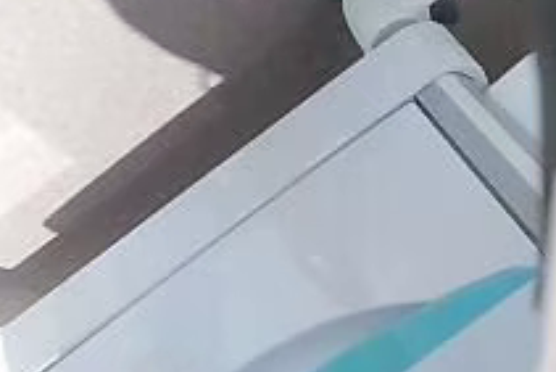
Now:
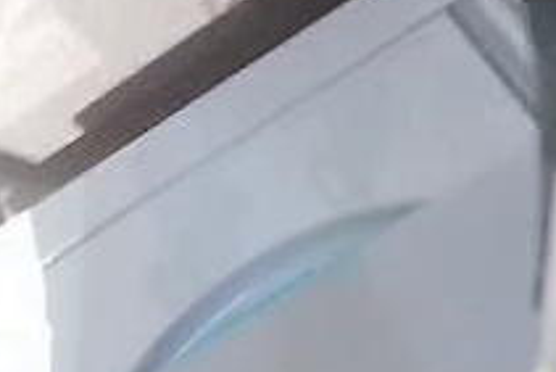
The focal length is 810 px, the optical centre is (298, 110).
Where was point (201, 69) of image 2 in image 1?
[174, 161]
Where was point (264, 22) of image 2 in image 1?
[235, 114]
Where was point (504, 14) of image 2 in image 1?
[470, 101]
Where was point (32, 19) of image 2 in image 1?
out of view
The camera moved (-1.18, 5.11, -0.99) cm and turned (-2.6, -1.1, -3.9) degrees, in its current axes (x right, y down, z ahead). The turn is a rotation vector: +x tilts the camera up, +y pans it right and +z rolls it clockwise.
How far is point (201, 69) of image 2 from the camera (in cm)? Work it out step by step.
Match in image 1: (174, 161)
Lens distortion: small
Without the rotation = (174, 161) rotated by (2.6, 1.1, 3.9) degrees = (188, 116)
Disparity in y = 116 − 69 = 47 px
Pixels from centre = 116 − 110 = 6 px
Depth = (focal length × move down − pixels from centre × move ahead) / disparity = (810 × 5.11 − 6 × (-0.99)) / 47 = (4139.1 − (-5.94)) / 47 = 4145.04 / 47 = 88.2 cm
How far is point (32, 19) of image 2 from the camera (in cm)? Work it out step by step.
Match in image 1: out of view, so can't triangulate
Depth by eye ≈ 81.8 cm
